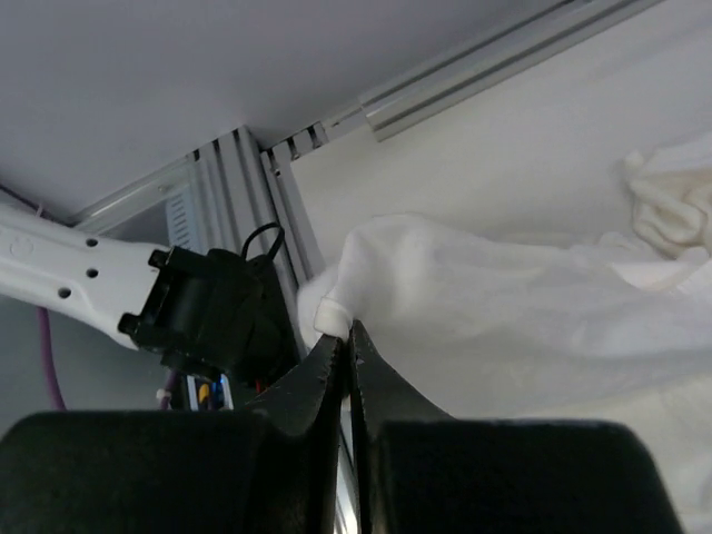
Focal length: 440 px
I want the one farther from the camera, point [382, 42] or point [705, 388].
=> Point [382, 42]
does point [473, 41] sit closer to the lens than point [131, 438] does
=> No
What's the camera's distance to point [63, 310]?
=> 0.274m
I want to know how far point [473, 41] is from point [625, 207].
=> 0.226m
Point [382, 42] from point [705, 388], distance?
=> 0.476m
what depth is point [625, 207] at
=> 0.360m
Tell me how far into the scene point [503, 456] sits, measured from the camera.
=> 0.032m
